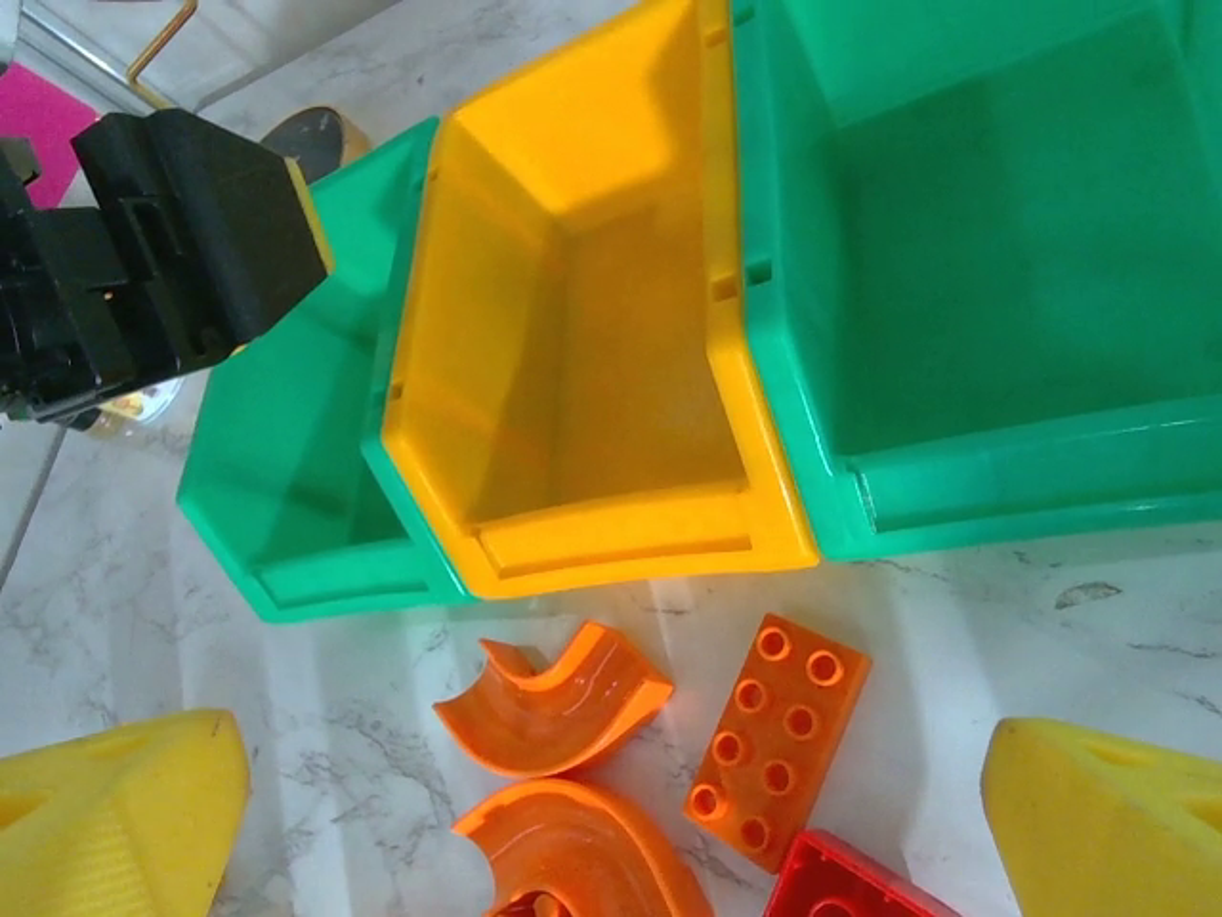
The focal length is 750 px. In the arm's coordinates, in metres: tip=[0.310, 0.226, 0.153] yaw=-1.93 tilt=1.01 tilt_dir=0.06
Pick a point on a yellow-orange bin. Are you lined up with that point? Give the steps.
Yellow-orange bin: pixel (573, 306)
Spot straight below the gripper: (898, 795)
Gap right in the picture ≈ -0.101 m
Gap up in the picture ≈ 0.190 m
Picture right, in the arm's axes = (cos(yaw), sin(yaw)) = (cos(-1.93), sin(-1.93)) = (-0.352, -0.936)
Picture up, in the arm's axes = (-sin(yaw), cos(yaw)) = (0.936, -0.352)
Move = gap right · picture right + gap up · picture up = -0.101 · (-0.352, -0.936) + 0.190 · (0.936, -0.352) = (0.213, 0.028) m
New position = tip + move = (0.310, 0.226) + (0.213, 0.028) = (0.523, 0.254) m
Length of the move = √(0.213² + 0.028²) = 0.215 m
Lined up (within 0.02 m)? 0.215 ≥ 0.02, so no
